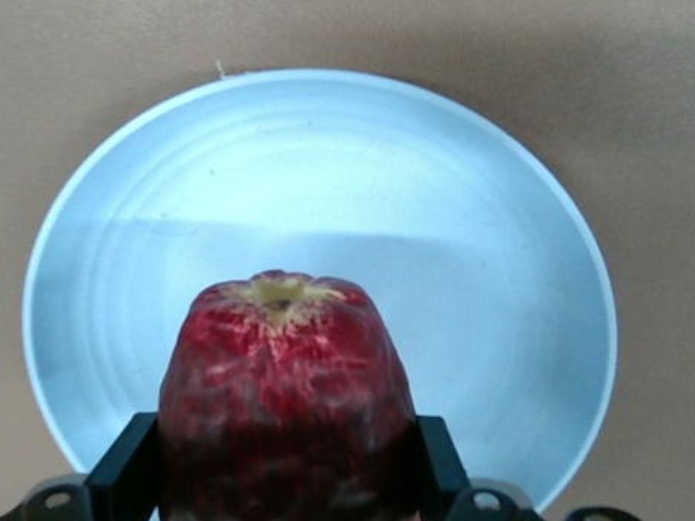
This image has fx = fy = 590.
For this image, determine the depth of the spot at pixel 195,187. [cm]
19.3 cm
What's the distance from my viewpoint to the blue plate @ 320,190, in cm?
19.4 cm
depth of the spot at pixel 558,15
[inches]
7.1 in
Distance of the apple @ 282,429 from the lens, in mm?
124 mm
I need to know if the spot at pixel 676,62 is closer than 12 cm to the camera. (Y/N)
N
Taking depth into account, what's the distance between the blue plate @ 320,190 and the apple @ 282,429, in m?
0.092 m
